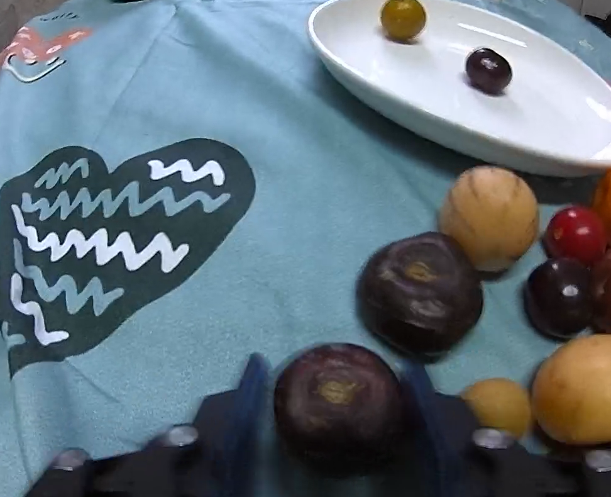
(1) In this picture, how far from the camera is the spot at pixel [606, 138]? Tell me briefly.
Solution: Roughly 21.0 centimetres from the viewpoint.
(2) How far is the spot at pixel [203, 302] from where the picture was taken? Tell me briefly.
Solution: Depth: 13.9 centimetres.
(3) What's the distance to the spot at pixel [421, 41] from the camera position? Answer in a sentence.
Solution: The camera is 29.0 centimetres from the spot at pixel [421, 41].
